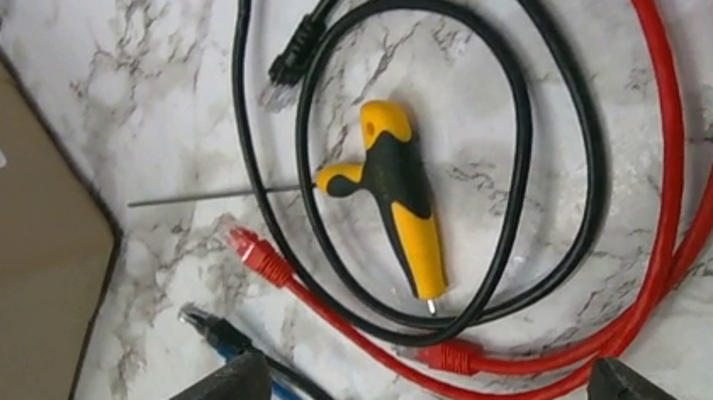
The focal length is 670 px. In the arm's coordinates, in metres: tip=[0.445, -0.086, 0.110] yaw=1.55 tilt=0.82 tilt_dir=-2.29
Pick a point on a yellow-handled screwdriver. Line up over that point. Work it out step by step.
Yellow-handled screwdriver: at (401, 197)
Spot straight below the gripper: (617, 258)
Error right in the image ≈ -0.080 m
Error up in the image ≈ 0.011 m
Image right, in the arm's axes = (cos(yaw), sin(yaw)) = (cos(1.55), sin(1.55)) = (0.021, 1.000)
Image up, in the arm's axes = (-sin(yaw), cos(yaw)) = (-1.000, 0.021)
Move = error right · image right + error up · image up = -0.080 · (0.021, 1.000) + 0.011 · (-1.000, 0.021) = (-0.013, -0.080) m
Goal = tip + move = (0.445, -0.086) + (-0.013, -0.080) = (0.432, -0.166) m
Distance to move = √((-0.013)² + (-0.080)²) = 0.081 m
Lined up before moving (within 0.02 m)? 0.081 ≥ 0.02, so no
